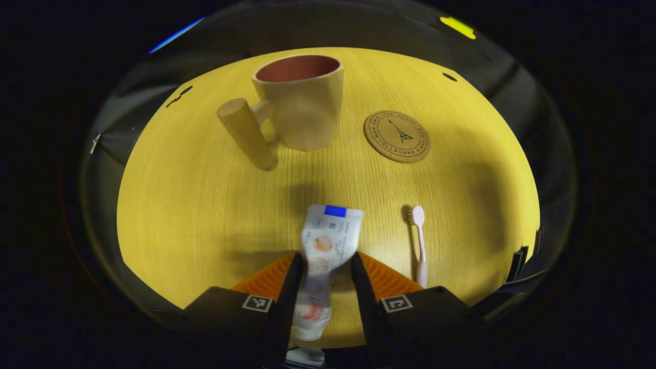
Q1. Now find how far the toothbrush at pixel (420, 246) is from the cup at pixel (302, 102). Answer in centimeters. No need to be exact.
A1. The vector from the cup at pixel (302, 102) to the toothbrush at pixel (420, 246) has a length of 19 cm.

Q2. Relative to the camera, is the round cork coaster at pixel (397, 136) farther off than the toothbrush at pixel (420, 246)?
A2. Yes.

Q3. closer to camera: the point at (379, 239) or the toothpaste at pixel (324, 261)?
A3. Looking at the point at (379, 239) and the toothpaste at pixel (324, 261), the camera sits closer to the toothpaste at pixel (324, 261).

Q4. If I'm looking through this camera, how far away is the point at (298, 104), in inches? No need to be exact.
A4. The range from the camera to the point at (298, 104) is 4 in.

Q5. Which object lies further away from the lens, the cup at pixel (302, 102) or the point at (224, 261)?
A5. Of the cup at pixel (302, 102) and the point at (224, 261), the one sitting further away is the point at (224, 261).

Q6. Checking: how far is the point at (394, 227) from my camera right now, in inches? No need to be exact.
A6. The z-distance from the camera to the point at (394, 227) is 6 in.

